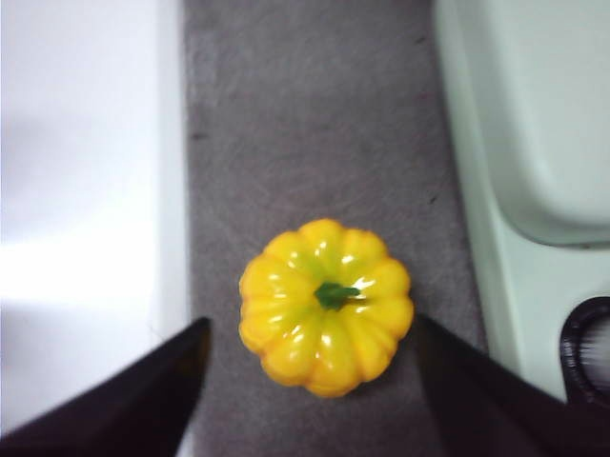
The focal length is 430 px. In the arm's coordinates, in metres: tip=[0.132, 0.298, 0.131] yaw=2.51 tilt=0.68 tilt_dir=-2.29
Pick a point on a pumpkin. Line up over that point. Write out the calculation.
Pumpkin: pixel (326, 305)
Where the gripper would land: (303, 339)
Error right in the image ~ 0.009 m
Error up in the image ~ 0.014 m
Image right, in the arm's axes = (cos(yaw), sin(yaw)) = (cos(2.51), sin(2.51)) = (-0.807, 0.590)
Image up, in the arm's axes = (-sin(yaw), cos(yaw)) = (-0.590, -0.807)
Move = error right * image right + error up * image up = 0.009 * (-0.807, 0.590) + 0.014 * (-0.590, -0.807) = (-0.016, -0.006) m
Target = tip + move = (0.132, 0.298) + (-0.016, -0.006) = (0.116, 0.292) m
Length of the move = sqrt((-0.016)**2 + (-0.006)**2) = 0.017 m
Lined up before moving (within 0.02 m)? 0.017 < 0.02, so yes
